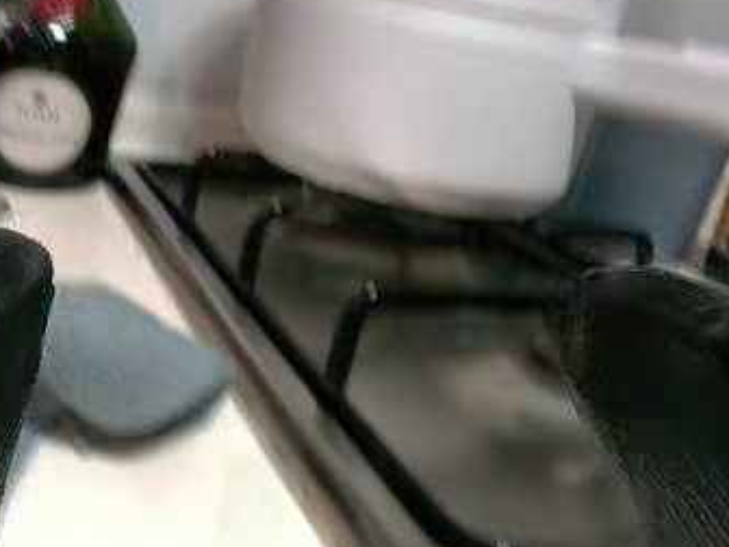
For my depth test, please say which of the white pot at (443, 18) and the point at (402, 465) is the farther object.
I'd go with the white pot at (443, 18).
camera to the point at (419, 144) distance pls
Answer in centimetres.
Roughly 42.4 cm.
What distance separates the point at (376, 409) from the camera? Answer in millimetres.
Looks like 317 mm.
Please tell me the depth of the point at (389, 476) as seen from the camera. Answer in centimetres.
26.6 cm or so.
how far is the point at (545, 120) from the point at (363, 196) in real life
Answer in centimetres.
About 9.6 cm, straight-line.
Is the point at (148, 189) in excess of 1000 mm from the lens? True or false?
False.
